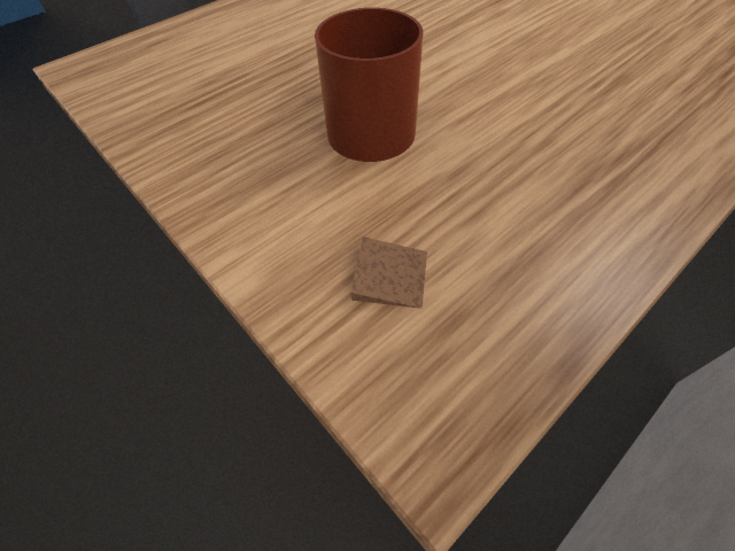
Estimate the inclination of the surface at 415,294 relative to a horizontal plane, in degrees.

12°

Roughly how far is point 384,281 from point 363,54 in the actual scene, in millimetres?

226 mm

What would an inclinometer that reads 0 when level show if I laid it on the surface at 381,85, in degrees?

90°

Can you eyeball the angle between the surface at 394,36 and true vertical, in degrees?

0°

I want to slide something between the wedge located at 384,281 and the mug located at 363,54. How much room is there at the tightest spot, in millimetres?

98 mm

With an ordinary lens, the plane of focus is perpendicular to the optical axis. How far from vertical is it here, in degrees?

55°

